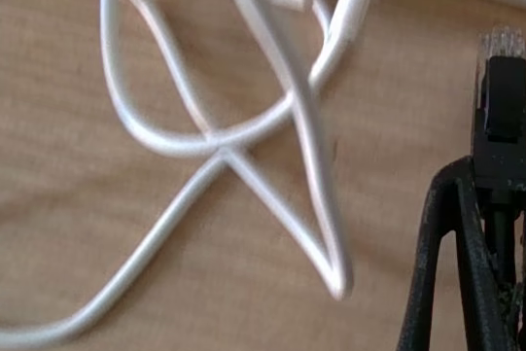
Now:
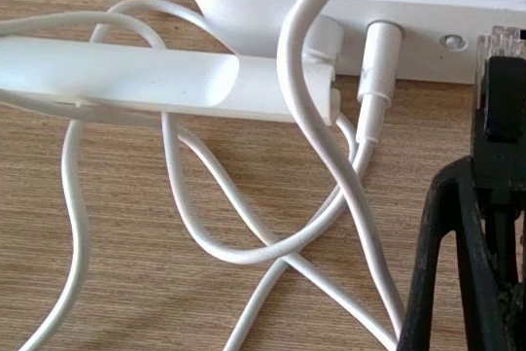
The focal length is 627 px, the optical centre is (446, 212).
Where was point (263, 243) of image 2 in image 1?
[202, 135]
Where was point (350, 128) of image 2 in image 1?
[326, 18]
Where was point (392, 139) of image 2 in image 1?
[375, 41]
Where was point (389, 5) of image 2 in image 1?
out of view
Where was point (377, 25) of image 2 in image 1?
out of view
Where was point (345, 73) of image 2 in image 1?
out of view
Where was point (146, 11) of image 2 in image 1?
out of view
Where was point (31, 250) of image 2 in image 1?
out of view
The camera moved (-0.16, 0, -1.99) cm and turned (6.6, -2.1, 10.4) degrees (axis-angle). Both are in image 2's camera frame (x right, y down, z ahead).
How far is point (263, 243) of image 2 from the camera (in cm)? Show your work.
Match in image 1: (202, 135)
Lens distortion: small
With the camera's turn undone = (202, 135) rotated by (-6.6, 2.1, -10.4) degrees = (226, 250)
Shift in x = 226 - 263 = -37 px
Pixels from centre = 226 - 446 = -220 px
Depth = (focal length × move right - pixels from centre × move ahead) / shift = (627 × (-0.16) - (-220) × (-1.99)) / (-37) = (-100.32 - 437.8) / (-37) = -538.12 / (-37) = 14.5 cm
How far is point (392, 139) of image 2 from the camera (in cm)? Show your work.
Match in image 1: (375, 41)
Lens distortion: small
With the camera's turn undone = (375, 41) rotated by (-6.6, 2.1, -10.4) degrees = (377, 130)
Shift in x = 377 - 392 = -15 px
Pixels from centre = 377 - 446 = -69 px
Depth = (focal length × move right - pixels from centre × move ahead) / shift = (627 × (-0.16) - (-69) × (-1.99)) / (-15) = (-100.32 - 137.31) / (-15) = -237.63 / (-15) = 15.8 cm
